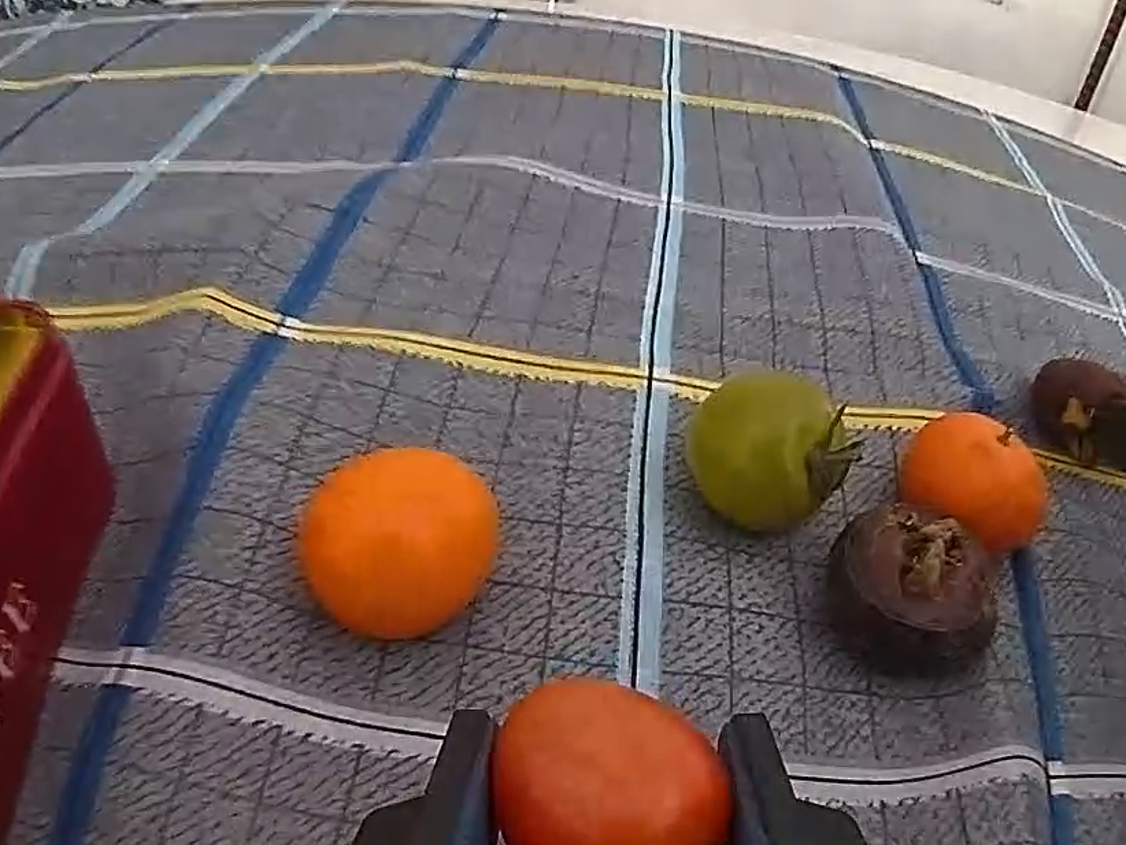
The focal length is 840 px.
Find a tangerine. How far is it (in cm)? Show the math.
Location: (400, 527)
Opposite edges: (297, 544), (499, 544)
Apparent size = 499 - 297 = 202 px
Real size ≈ 3.9 cm
Distance from the camera = focal length · real size / apparent size = 840 · 3.9 / 202 = 16.2 cm
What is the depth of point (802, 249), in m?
0.289
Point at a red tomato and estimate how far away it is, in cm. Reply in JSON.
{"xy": [606, 793], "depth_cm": 9.6}
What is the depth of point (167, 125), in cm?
30.5
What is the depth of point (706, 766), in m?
0.101
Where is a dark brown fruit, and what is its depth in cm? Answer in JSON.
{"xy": [910, 589], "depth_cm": 16.7}
